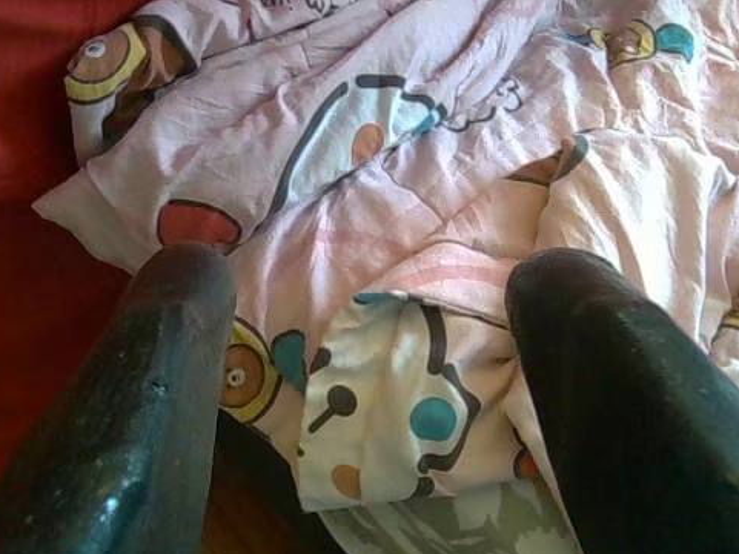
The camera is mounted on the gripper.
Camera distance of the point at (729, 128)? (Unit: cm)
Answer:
59.3
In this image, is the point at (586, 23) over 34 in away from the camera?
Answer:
Nope.
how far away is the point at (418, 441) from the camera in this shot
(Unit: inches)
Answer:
14.4
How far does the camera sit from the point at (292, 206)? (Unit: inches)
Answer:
17.2
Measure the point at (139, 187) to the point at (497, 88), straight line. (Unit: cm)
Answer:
33.0
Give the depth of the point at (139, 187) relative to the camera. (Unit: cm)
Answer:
39.7
